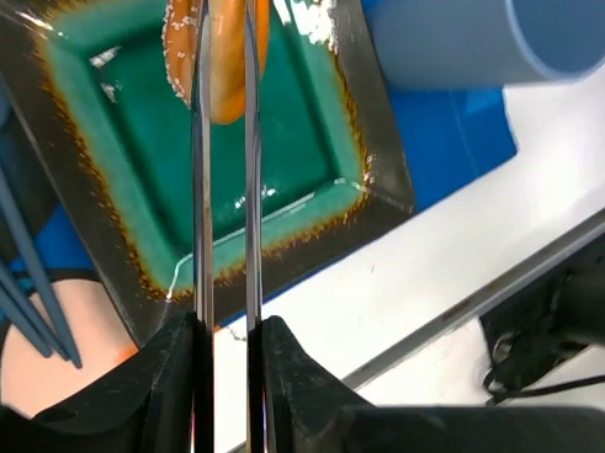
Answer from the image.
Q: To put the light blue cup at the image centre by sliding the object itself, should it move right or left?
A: Left
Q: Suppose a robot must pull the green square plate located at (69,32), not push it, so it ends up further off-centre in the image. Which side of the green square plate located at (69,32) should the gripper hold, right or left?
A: Left
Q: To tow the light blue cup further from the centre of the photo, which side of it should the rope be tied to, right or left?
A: Right
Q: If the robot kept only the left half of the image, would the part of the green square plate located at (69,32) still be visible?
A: Yes
